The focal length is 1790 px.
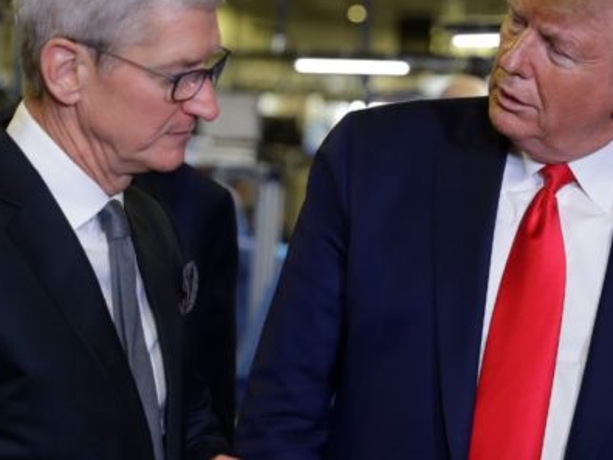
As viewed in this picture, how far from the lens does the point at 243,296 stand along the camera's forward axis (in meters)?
8.22

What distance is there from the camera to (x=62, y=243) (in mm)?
1833

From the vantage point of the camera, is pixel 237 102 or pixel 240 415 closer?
pixel 240 415

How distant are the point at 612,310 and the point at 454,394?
0.68 feet

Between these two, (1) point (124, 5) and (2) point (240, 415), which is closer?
(1) point (124, 5)

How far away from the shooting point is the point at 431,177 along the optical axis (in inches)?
86.0

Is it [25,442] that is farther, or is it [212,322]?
[212,322]

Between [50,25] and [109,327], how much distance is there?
12.4 inches

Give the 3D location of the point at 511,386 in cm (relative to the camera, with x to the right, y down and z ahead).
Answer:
(24, 18, 205)

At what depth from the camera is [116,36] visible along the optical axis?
6.00 ft

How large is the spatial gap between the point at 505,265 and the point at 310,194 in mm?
270

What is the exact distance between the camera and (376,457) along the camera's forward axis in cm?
213

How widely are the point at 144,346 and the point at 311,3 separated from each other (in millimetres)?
24857

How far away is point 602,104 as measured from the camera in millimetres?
2099

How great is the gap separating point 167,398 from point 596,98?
61cm

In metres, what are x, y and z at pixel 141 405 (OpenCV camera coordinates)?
(-0.17, 0.18, 1.88)

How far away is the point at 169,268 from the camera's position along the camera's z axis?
209 centimetres

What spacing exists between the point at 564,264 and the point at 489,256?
0.09 meters

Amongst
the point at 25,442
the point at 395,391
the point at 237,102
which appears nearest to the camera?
the point at 25,442

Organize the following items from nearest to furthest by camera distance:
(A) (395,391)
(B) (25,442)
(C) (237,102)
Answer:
(B) (25,442) → (A) (395,391) → (C) (237,102)

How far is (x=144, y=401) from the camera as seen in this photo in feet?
6.33

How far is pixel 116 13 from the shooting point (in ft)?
5.98

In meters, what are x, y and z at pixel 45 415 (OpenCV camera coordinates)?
(-0.26, 0.18, 1.79)
